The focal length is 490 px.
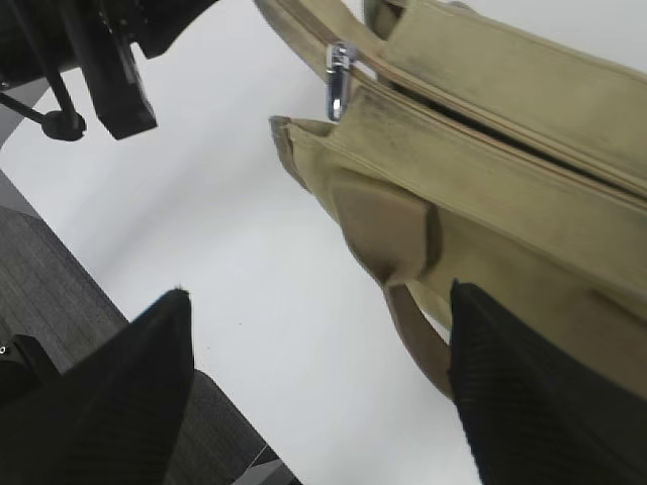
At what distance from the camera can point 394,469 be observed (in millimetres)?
365

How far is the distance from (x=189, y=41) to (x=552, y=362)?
1.889 ft

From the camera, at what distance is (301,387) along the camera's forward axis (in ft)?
1.342

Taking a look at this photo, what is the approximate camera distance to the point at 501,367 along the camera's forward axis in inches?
3.52

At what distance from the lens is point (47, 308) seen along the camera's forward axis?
1414mm

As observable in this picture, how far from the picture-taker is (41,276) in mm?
1462

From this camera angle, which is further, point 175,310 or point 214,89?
point 214,89

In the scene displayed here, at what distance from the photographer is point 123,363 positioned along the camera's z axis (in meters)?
0.086

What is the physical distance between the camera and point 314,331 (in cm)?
41.9

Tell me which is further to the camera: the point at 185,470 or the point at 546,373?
the point at 185,470

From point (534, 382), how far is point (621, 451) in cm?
2.0

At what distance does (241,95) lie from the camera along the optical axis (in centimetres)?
52.0

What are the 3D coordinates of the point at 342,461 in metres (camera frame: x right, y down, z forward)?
(0.013, 0.181, 0.380)

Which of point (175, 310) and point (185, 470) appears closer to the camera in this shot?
point (175, 310)

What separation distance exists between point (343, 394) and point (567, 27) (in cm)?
34.8

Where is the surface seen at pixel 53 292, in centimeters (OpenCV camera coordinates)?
(-77.6, 19.5, 142.4)

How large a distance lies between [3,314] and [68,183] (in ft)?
3.757
